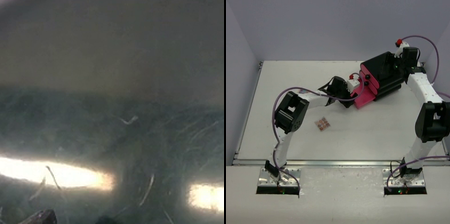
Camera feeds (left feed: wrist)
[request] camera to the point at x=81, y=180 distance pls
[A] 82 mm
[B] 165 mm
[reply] B
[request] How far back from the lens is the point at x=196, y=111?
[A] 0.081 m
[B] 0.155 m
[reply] B
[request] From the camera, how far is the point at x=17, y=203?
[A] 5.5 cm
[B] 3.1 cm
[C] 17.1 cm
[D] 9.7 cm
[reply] C
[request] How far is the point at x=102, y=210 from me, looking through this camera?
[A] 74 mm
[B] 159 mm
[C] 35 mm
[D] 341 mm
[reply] B
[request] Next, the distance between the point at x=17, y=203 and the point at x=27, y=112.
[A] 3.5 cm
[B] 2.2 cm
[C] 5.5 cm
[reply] A
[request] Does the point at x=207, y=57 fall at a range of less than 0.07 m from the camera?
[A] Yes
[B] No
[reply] B
